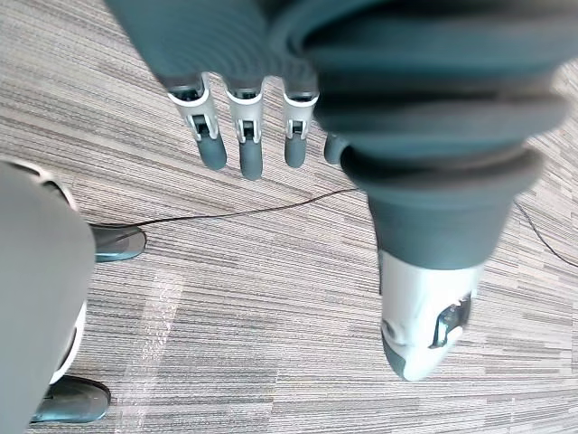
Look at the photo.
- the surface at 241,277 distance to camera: 24.2 inches
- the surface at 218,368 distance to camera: 22.7 inches
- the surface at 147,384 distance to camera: 20.3 inches
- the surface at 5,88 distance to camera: 17.7 inches
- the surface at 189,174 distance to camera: 22.5 inches
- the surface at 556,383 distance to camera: 48.4 inches
